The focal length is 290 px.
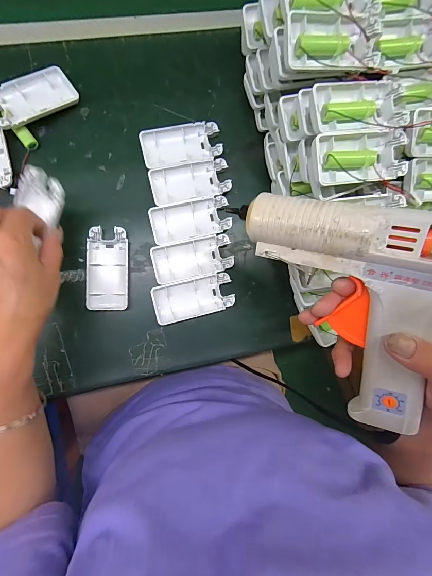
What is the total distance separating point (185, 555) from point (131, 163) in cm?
36.7

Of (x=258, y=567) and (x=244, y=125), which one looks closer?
(x=258, y=567)

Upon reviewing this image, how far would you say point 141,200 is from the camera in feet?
1.15

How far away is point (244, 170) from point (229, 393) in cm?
27.3

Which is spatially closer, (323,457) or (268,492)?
(268,492)

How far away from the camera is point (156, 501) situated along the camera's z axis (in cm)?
20.6

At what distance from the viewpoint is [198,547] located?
17.9 centimetres

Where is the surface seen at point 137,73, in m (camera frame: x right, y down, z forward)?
(-0.096, -0.259, 0.354)

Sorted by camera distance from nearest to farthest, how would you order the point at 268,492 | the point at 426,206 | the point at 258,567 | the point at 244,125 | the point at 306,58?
the point at 258,567, the point at 268,492, the point at 306,58, the point at 426,206, the point at 244,125

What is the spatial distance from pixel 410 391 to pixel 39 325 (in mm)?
287

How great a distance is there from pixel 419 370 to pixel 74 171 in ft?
1.25

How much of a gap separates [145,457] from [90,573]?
8.0 centimetres

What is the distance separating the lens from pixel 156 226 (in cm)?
34.7

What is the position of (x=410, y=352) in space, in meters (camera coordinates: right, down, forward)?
(0.124, 0.041, 0.191)

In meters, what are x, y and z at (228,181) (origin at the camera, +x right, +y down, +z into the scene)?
(0.014, -0.127, 0.354)

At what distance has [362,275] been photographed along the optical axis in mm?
204

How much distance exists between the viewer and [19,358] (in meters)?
0.22

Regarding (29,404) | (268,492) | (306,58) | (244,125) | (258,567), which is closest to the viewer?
(258,567)

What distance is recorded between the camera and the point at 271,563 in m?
0.17

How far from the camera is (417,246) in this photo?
18.3 cm

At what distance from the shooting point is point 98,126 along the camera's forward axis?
34.9 centimetres

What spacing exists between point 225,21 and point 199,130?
145 millimetres
